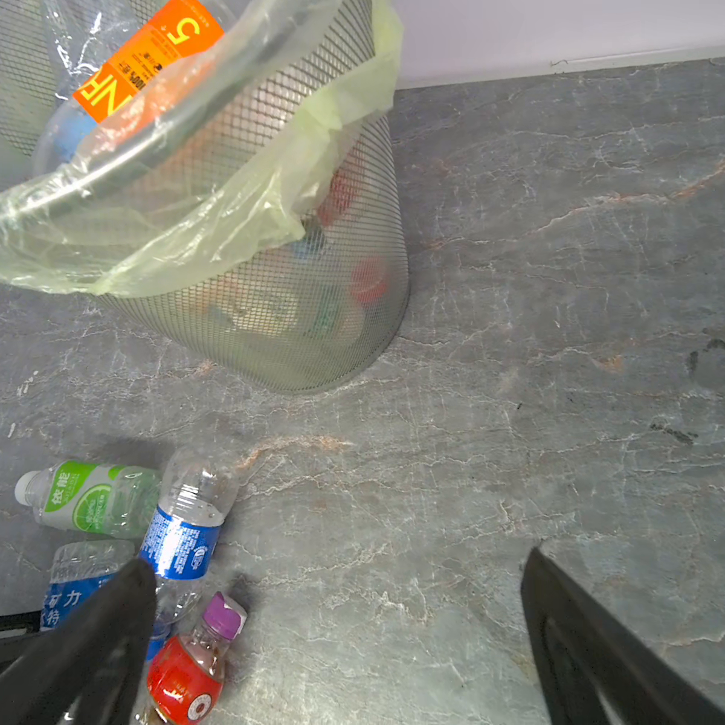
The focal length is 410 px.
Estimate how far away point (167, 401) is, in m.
0.444
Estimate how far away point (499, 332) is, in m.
0.359
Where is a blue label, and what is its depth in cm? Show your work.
Pixel: (176, 545)
Endpoints: (145, 537), (209, 558)
Apparent span = √((209 − 145)² + (558 − 537)²) = 67 px
True span ≈ 5.4 cm
Depth = focal length × true span / apparent span = 410 × 5.4 / 67 = 33.0 cm
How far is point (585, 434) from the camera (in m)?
0.313
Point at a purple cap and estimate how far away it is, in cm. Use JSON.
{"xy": [225, 615], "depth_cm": 31.7}
